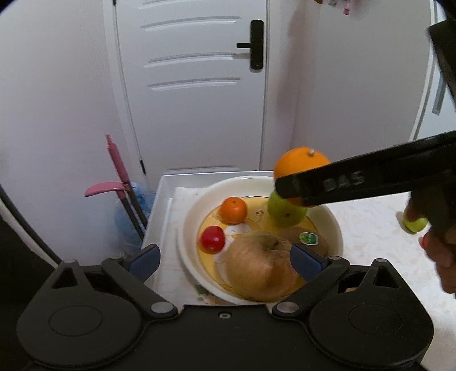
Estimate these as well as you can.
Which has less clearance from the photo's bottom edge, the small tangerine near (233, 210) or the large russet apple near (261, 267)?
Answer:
The large russet apple.
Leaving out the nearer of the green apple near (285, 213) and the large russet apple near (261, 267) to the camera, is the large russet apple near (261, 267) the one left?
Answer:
No.
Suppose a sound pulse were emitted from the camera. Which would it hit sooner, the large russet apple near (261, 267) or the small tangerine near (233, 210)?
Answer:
The large russet apple.
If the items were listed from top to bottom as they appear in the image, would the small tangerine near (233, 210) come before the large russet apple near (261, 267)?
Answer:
Yes.
